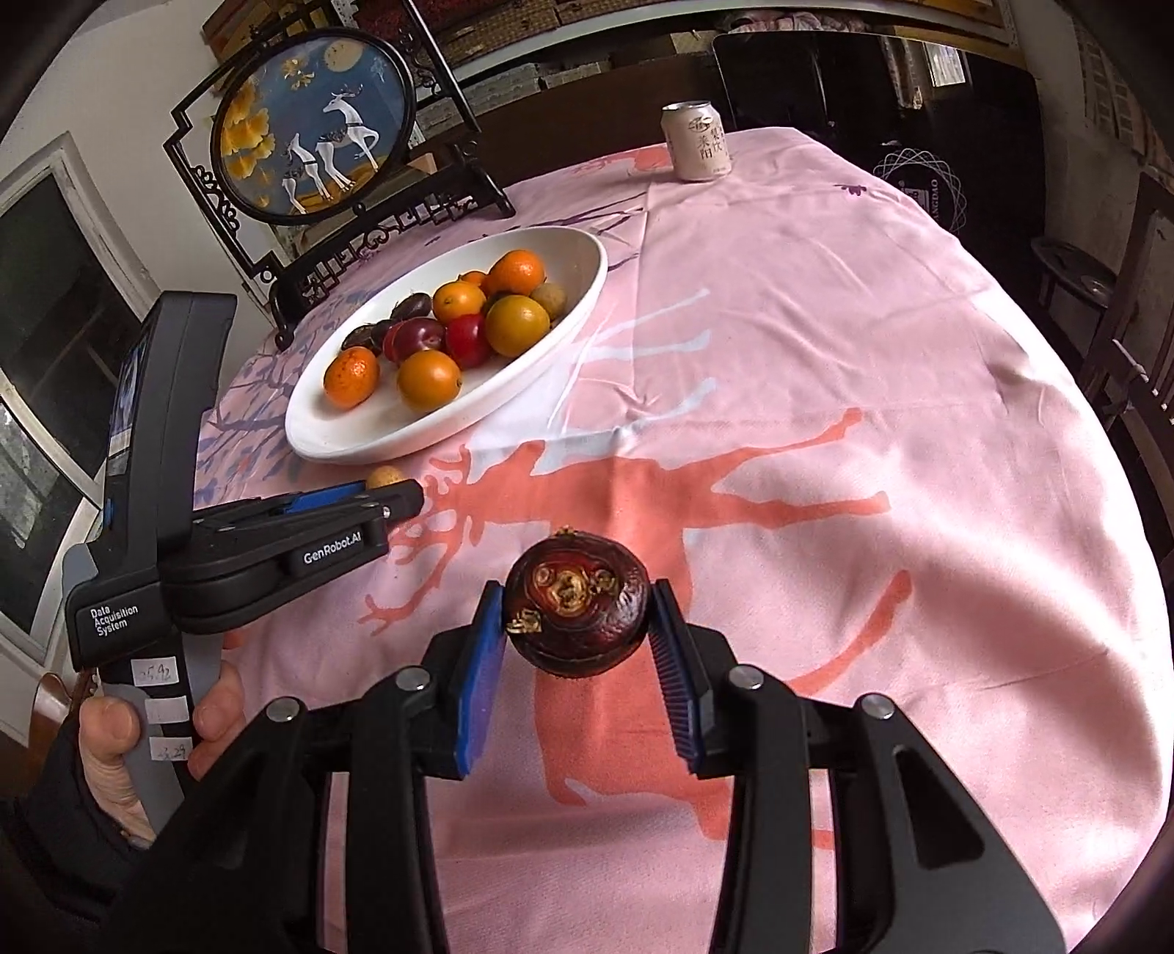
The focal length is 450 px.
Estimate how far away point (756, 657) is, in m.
0.126
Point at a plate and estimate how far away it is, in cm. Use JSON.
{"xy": [366, 448], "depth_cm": 20.7}
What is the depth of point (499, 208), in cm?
54.6
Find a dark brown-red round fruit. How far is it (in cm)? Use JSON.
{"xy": [577, 613], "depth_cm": 10.8}
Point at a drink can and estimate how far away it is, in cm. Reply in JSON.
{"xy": [695, 141], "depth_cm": 35.8}
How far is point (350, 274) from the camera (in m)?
0.596
